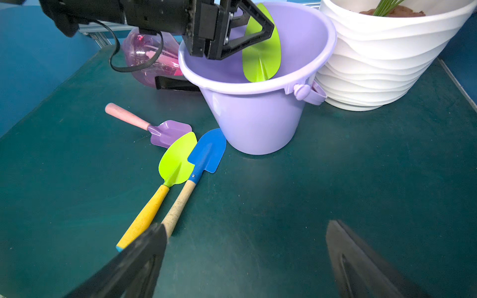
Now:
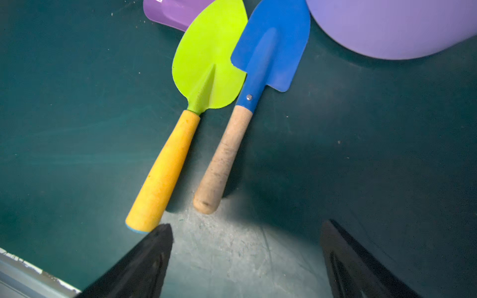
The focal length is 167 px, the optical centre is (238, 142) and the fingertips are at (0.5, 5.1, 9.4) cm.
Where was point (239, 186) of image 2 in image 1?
[185, 226]
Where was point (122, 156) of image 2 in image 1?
[120, 215]
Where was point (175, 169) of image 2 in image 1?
[150, 215]
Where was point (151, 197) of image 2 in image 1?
[134, 230]
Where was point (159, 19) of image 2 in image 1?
[157, 143]
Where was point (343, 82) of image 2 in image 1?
[241, 166]
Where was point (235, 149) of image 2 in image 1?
[184, 202]
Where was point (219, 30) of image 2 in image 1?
[184, 147]
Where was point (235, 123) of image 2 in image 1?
[184, 188]
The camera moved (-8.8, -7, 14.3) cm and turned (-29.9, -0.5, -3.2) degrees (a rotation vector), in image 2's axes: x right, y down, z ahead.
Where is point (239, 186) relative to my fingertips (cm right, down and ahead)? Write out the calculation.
Match in image 1: (185, 226)
Lens distortion: small, but non-square pixels can throw off triangulation
Depth by eye ≈ 15.9 cm
Right of the camera ≈ 0.1 cm
Down from the camera ≈ 3.9 cm
From the fingertips = (right, down, depth) - fingertips = (0.1, 3.9, 15.9) - (0.5, 5.1, 9.4) = (-0.4, -1.2, 6.5) cm
Would the fingertips close on that exact spot? no
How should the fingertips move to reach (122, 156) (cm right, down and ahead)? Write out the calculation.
Match in image 1: (120, 215)
Lens distortion: small, but non-square pixels can throw off triangulation
Depth by eye ≈ 17.8 cm
Right of the camera = (x - centre x) * depth / focal length = (122 - 238) * 17.8 / 167 = -12.4 cm
Down from the camera = (y - centre y) * depth / focal length = (156 - 142) * 17.8 / 167 = 1.5 cm
From the fingertips = (right, down, depth) - fingertips = (-12.4, 1.5, 17.8) - (0.5, 5.1, 9.4) = (-12.9, -3.6, 8.4) cm
Would the fingertips close on that exact spot? no
